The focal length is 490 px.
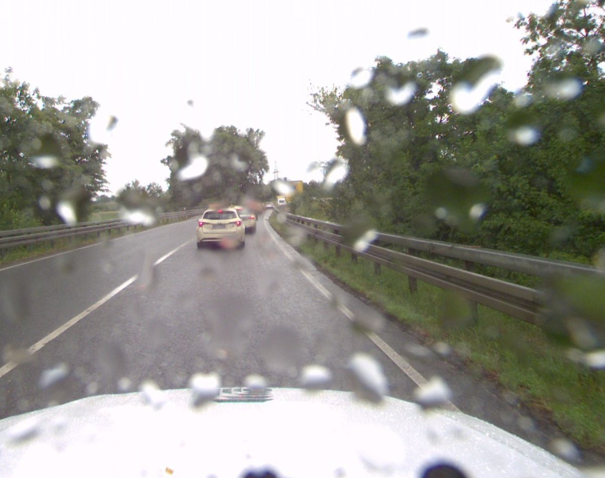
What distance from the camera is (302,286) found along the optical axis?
30.3ft

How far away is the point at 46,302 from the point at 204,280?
3186 millimetres

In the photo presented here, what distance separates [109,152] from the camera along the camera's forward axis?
28.1 metres

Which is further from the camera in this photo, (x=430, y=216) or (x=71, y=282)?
(x=430, y=216)

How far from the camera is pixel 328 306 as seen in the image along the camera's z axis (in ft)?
24.6

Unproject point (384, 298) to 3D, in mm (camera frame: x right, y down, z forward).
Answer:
(1146, 857, 7642)

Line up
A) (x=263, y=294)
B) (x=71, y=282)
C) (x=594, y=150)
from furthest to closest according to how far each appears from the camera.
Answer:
(x=71, y=282)
(x=263, y=294)
(x=594, y=150)

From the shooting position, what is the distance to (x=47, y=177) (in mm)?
25124

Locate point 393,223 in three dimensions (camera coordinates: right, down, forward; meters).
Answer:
(2.79, -0.53, 16.38)

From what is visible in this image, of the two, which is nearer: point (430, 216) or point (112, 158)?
point (430, 216)

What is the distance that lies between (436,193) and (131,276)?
777 cm

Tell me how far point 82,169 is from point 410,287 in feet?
68.4

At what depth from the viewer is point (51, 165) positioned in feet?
78.6

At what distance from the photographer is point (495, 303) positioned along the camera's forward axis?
5.22 m

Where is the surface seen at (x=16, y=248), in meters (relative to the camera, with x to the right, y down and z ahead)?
(-10.92, 0.40, 17.14)

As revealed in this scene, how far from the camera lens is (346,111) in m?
23.1

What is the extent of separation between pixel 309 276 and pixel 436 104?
9.65 m

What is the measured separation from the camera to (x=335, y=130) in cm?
2652

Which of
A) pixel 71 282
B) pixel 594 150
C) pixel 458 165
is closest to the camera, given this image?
pixel 594 150

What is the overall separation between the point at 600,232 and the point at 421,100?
40.1ft

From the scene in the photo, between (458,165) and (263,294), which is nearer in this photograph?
(263,294)

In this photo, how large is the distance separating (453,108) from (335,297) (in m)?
10.4

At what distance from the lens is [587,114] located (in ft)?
31.4
